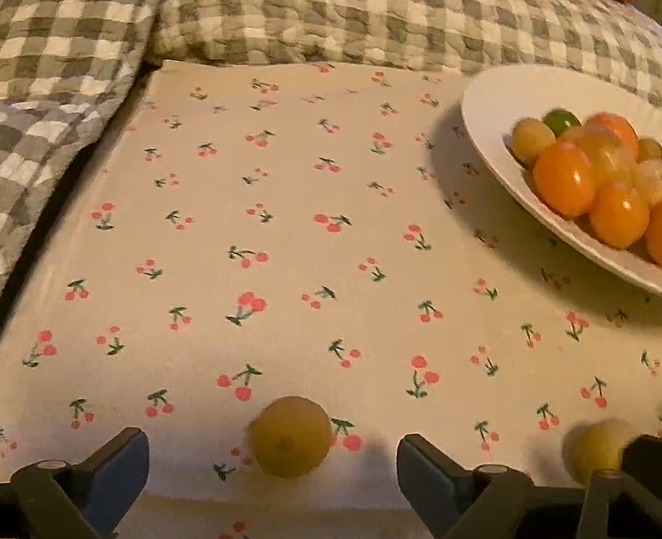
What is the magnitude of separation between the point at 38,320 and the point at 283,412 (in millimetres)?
113

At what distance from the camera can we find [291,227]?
0.248 metres

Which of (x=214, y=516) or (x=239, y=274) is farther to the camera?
(x=239, y=274)

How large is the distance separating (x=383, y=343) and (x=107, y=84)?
203mm

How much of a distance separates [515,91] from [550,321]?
154 millimetres

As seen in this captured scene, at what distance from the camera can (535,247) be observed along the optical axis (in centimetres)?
25.9

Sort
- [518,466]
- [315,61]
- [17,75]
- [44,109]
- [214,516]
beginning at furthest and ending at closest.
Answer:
[315,61], [17,75], [44,109], [518,466], [214,516]

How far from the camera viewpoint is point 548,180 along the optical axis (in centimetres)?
23.4

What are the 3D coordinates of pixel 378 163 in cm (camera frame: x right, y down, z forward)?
(2.7, -5.8, 28.9)

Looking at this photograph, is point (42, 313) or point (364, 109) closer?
point (42, 313)

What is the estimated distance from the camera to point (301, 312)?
0.704ft

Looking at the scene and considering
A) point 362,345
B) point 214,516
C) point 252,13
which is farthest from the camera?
point 252,13

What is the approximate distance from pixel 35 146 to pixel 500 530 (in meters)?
0.230

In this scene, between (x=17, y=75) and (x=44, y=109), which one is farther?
(x=17, y=75)

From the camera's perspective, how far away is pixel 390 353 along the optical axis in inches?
8.09

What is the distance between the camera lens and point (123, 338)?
19.5 centimetres

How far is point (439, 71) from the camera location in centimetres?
36.7

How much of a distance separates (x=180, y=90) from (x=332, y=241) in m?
0.161

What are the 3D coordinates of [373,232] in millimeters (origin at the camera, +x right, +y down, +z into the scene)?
(20, -18, 252)

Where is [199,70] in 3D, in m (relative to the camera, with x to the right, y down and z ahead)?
(-0.086, -0.137, 0.338)

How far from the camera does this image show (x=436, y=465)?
11.8 cm

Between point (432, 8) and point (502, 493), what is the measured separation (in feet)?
1.153

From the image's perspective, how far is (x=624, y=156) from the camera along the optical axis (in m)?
0.242
